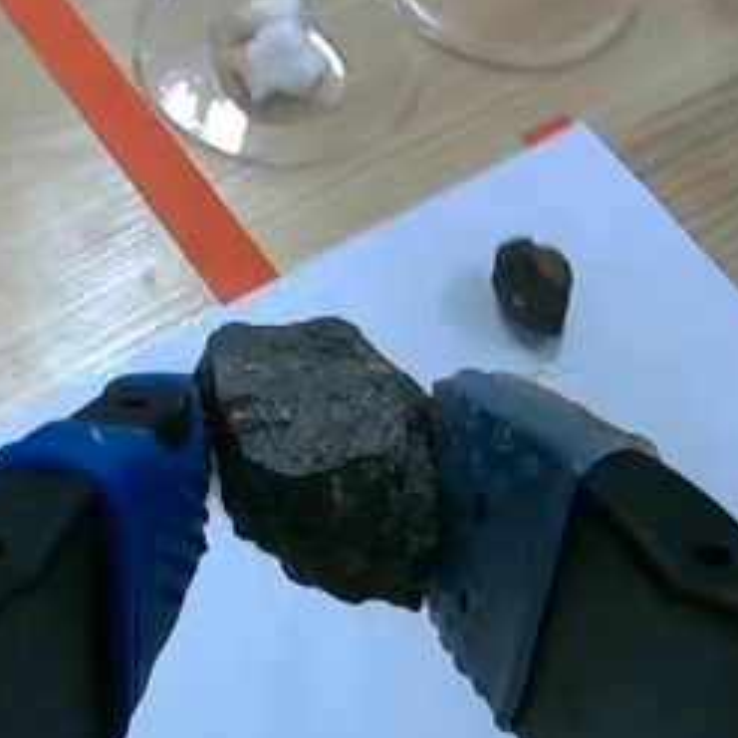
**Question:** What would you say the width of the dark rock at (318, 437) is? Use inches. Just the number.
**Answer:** 1.1

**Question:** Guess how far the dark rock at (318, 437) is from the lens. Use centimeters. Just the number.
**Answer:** 14.6

